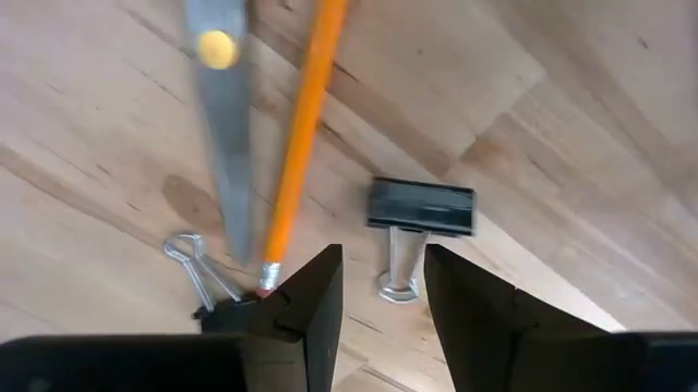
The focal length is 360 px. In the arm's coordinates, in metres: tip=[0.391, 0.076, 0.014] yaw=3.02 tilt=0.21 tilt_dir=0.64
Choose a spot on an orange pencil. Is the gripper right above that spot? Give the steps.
Orange pencil: pixel (305, 130)
Where the gripper would land: (392, 232)
Gap right in the image ≈ -0.028 m
Gap up in the image ≈ 0.035 m
Image right, in the arm's axes = (cos(yaw), sin(yaw)) = (cos(3.02), sin(3.02)) = (-0.993, 0.121)
Image up, in the arm's axes = (-sin(yaw), cos(yaw)) = (-0.121, -0.993)
Move = gap right × image right + gap up × image up = -0.028 × (-0.993, 0.121) + 0.035 × (-0.121, -0.993) = (0.024, -0.038) m
Goal = tip + move = (0.391, 0.076) + (0.024, -0.038) = (0.415, 0.038) m
Length of the move = √(0.024² + (-0.038)²) = 0.045 m
Lined up (within 0.02 m)? 0.045 ≥ 0.02, so no
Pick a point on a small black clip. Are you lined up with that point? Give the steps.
Small black clip: pixel (420, 207)
Where the gripper would land: (392, 232)
Gap right in the image ≈ 0.008 m
Gap up in the image ≈ 0.010 m
Image right, in the arm's axes = (cos(yaw), sin(yaw)) = (cos(3.02), sin(3.02)) = (-0.993, 0.121)
Image up, in the arm's axes = (-sin(yaw), cos(yaw)) = (-0.121, -0.993)
Move = gap right × image right + gap up × image up = 0.008 × (-0.993, 0.121) + 0.010 × (-0.121, -0.993) = (-0.009, -0.009) m
Goal = tip + move = (0.391, 0.076) + (-0.009, -0.009) = (0.382, 0.067) m
Length of the move = √((-0.009)² + (-0.009)²) = 0.013 m
Lined up (within 0.02 m)? 0.013 < 0.02, so yes
